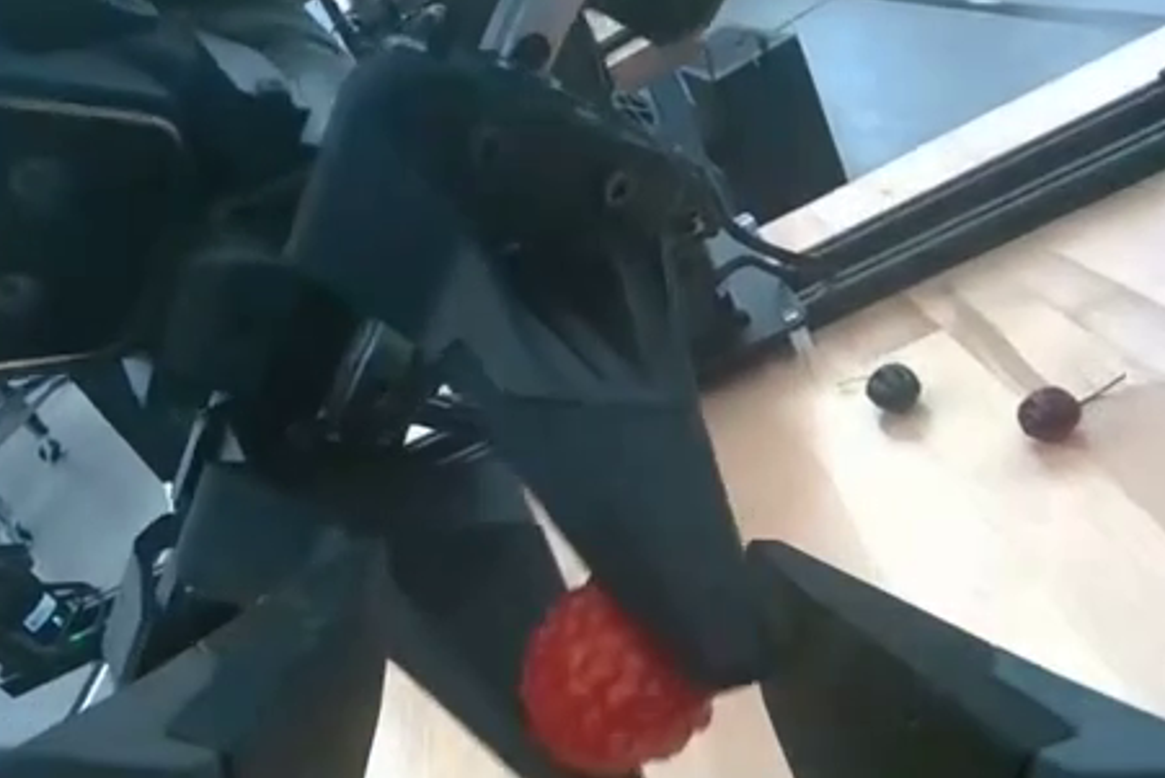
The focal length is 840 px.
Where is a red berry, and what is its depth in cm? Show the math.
Position in the image: (616, 709)
Opposite edges: (536, 631), (662, 757)
Size in pixels = √((662 - 536)² + (757 - 631)²) = 178 px
Actual size ≈ 2.0 cm
Distance = focal length × actual size / size in pixels = 840 × 2.0 / 178 = 9.4 cm
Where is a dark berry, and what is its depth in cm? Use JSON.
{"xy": [892, 386], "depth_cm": 43.0}
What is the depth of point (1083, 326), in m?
0.410
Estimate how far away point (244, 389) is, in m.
0.141
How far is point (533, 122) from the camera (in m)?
0.108
